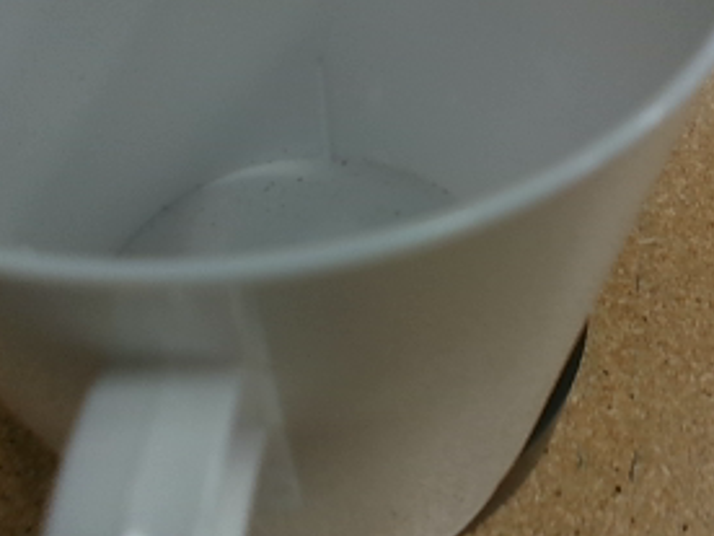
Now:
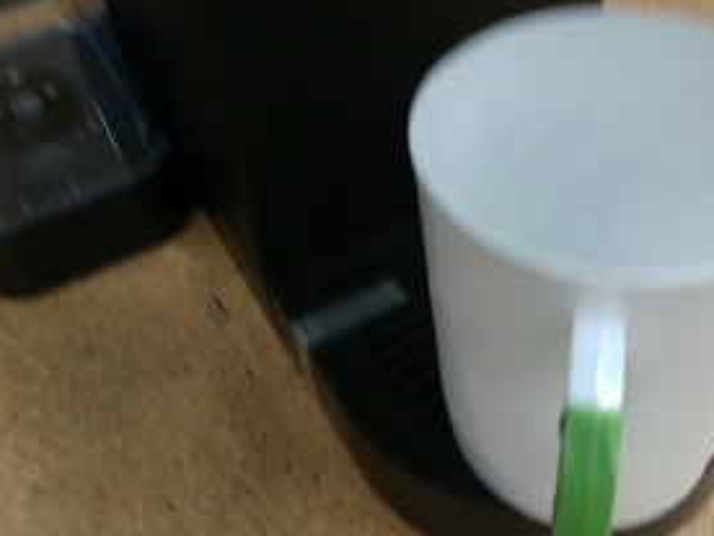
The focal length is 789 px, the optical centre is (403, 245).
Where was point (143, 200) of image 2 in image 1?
out of view
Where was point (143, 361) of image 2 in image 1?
out of view
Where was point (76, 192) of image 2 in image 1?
out of view
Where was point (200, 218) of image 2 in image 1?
out of view
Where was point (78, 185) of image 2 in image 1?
out of view
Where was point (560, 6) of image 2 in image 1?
out of view
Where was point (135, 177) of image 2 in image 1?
out of view
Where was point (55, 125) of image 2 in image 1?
out of view
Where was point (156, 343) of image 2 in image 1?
out of view
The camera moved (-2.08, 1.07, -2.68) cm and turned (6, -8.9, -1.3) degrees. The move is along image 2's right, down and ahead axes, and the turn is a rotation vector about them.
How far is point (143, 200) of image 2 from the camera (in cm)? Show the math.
Same point in image 1: out of view, so can't triangulate
Estimated depth ≈ 27.3 cm
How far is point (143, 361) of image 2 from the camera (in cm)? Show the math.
Same point in image 1: out of view, so can't triangulate
Estimated depth ≈ 25.2 cm
